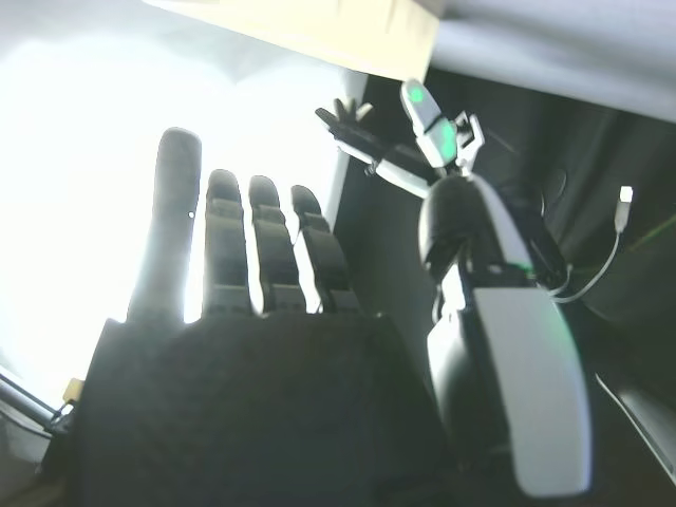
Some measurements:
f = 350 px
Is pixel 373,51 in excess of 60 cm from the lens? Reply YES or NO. NO.
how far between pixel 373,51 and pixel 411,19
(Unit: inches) 2.4 in.
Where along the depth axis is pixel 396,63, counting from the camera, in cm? 36.3 cm.
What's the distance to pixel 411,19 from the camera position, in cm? 35.5 cm.
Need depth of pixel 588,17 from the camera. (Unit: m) 0.277 m.
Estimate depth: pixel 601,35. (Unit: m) 0.308 m.
